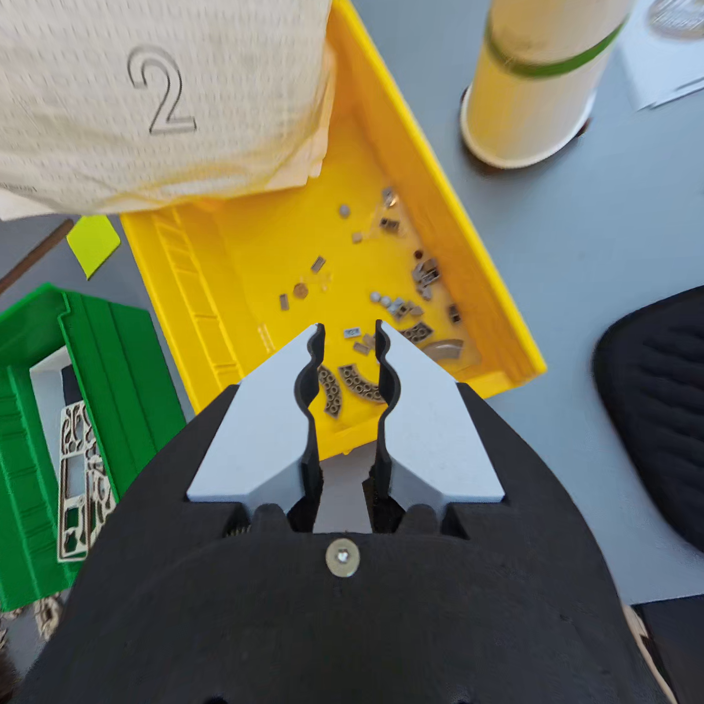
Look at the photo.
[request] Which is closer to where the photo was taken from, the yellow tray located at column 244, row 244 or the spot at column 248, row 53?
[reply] the spot at column 248, row 53
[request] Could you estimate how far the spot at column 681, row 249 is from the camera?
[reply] 211 millimetres
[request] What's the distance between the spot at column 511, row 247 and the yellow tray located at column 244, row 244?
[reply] 256 millimetres
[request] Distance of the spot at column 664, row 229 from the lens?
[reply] 214 millimetres
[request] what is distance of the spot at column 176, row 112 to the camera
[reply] 178 millimetres
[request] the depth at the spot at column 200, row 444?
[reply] 75 millimetres
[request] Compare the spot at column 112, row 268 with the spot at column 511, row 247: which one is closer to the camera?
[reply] the spot at column 511, row 247
